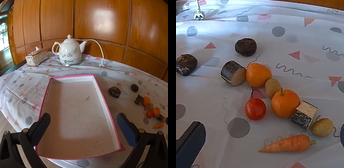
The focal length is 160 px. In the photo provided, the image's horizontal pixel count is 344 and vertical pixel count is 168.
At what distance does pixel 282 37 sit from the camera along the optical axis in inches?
14.24

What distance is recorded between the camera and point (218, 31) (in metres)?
0.38

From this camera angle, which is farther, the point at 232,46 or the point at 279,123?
the point at 232,46

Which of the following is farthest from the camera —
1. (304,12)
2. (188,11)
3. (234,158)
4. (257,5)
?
(188,11)

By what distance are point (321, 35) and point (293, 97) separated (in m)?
0.21

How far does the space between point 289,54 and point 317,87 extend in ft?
0.32

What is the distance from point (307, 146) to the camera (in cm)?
17.8

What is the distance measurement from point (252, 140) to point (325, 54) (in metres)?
0.23

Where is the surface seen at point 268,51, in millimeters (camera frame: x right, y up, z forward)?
(18, 67, 333)

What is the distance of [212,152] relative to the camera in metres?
0.19

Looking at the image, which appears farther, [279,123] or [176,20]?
[176,20]

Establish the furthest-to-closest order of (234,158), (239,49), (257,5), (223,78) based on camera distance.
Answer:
(257,5) > (239,49) > (223,78) > (234,158)

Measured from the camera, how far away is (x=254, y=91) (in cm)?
26.0

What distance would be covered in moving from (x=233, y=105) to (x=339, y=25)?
0.30 m

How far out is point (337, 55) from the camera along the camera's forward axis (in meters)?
0.31

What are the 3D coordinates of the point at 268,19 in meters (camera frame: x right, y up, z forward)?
(0.018, 0.156, 0.375)

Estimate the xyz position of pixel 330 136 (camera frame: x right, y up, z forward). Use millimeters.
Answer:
(93, -73, 199)

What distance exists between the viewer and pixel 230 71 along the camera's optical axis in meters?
0.25

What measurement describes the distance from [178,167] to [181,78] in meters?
0.24

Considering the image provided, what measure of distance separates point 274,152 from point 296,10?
37.9 centimetres

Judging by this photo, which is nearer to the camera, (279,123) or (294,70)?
(279,123)

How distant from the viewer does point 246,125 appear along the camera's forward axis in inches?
8.61

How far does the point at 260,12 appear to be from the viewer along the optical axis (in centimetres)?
43.1
